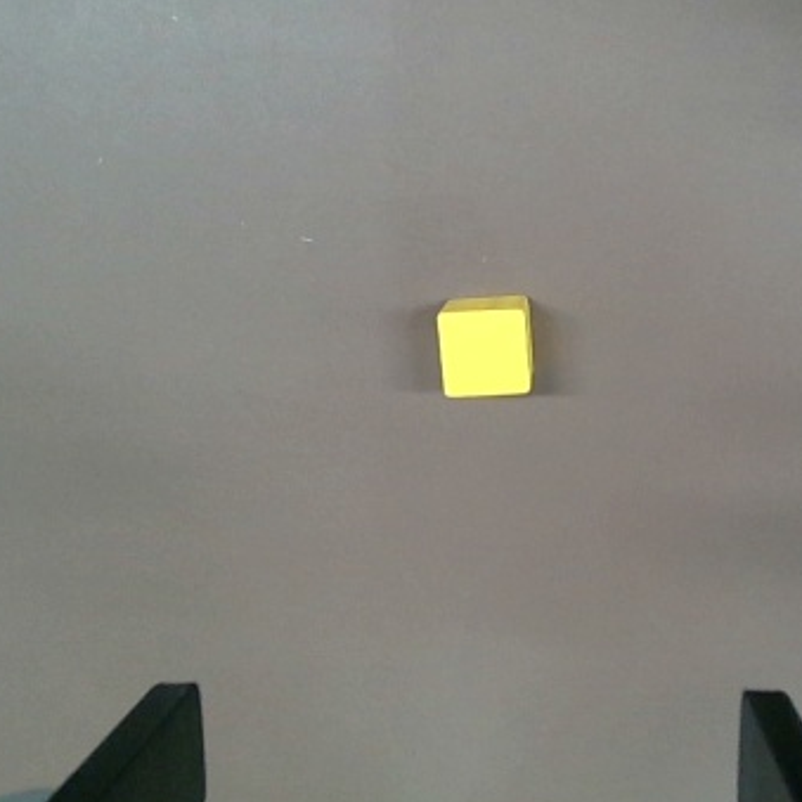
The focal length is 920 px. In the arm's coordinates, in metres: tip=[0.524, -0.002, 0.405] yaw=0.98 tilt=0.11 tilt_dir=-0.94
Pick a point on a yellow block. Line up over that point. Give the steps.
Yellow block: at (483, 330)
Going straight down, the gripper lands at: (541, 330)
Error right in the picture ≈ -0.031 m
Error up in the picture ≈ 0.008 m
Picture right, in the arm's axes = (cos(yaw), sin(yaw)) = (cos(0.98), sin(0.98)) = (0.557, 0.830)
Picture up, in the arm's axes = (-sin(yaw), cos(yaw)) = (-0.830, 0.557)
Move = error right * picture right + error up * picture up = -0.031 * (0.557, 0.830) + 0.008 * (-0.830, 0.557) = (-0.024, -0.021) m
Goal = tip + move = (0.524, -0.002) + (-0.024, -0.021) = (0.500, -0.023) m
Length of the move = sqrt((-0.024)^2 + (-0.021)^2) = 0.032 m
Lined up to begin with (within 0.02 m)? 0.032 >= 0.02, so no
